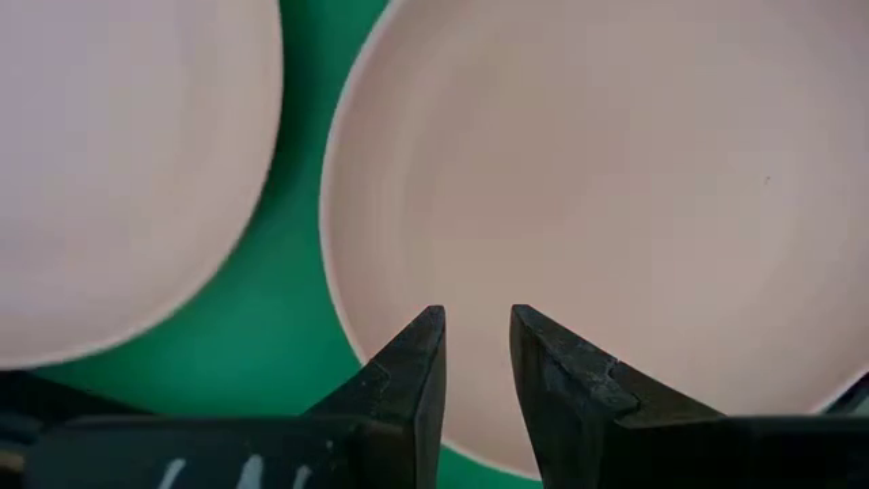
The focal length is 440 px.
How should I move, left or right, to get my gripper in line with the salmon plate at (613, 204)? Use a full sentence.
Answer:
To line up with the salmon plate at (613, 204), the gripper must shift right.
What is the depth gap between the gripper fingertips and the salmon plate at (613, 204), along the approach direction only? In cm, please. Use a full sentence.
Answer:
The forward distance from the fingertips along the gripper's axis to the salmon plate at (613, 204) is 7 cm.
